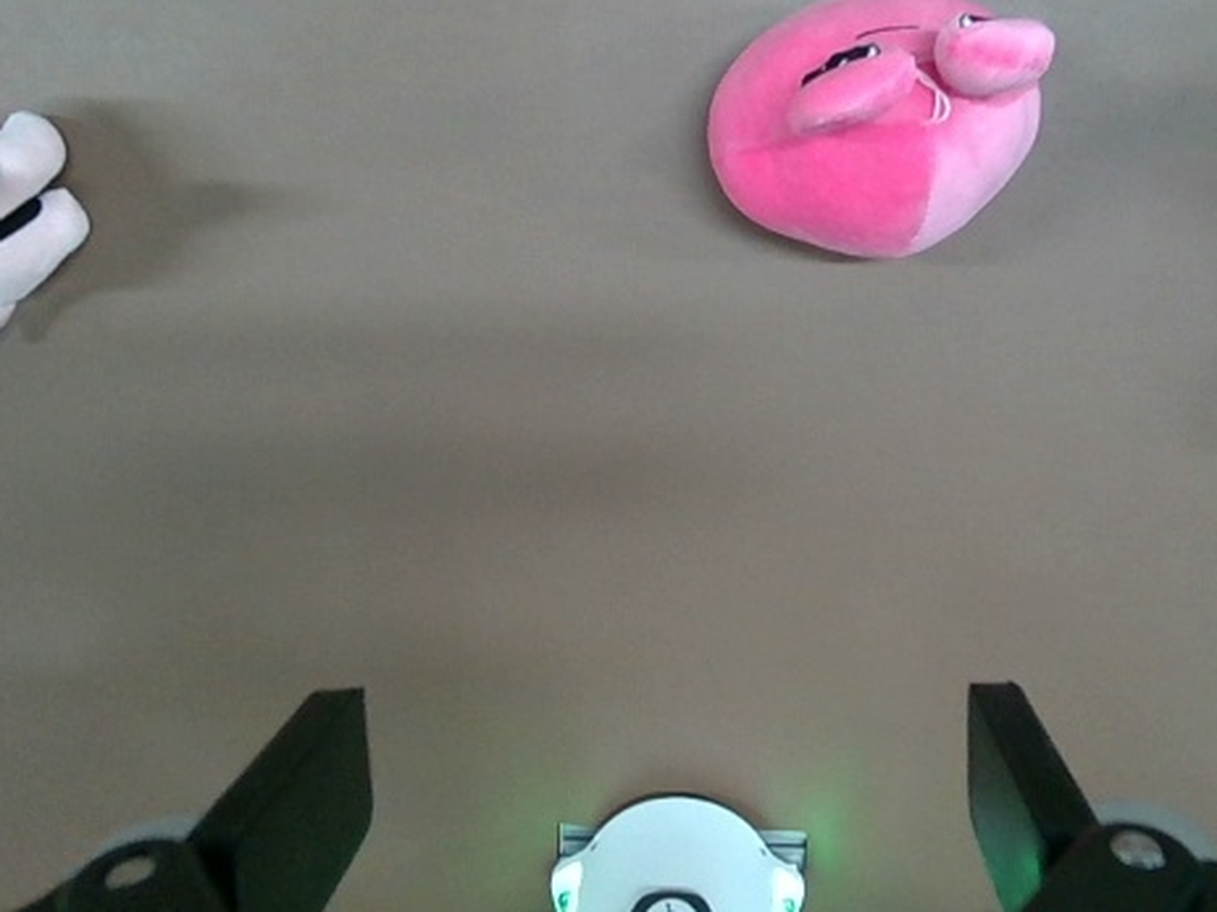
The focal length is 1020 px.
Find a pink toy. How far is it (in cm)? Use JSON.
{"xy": [873, 116], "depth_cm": 50.2}
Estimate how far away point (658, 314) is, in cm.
67.8
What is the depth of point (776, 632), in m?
0.72
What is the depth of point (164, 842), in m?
0.11
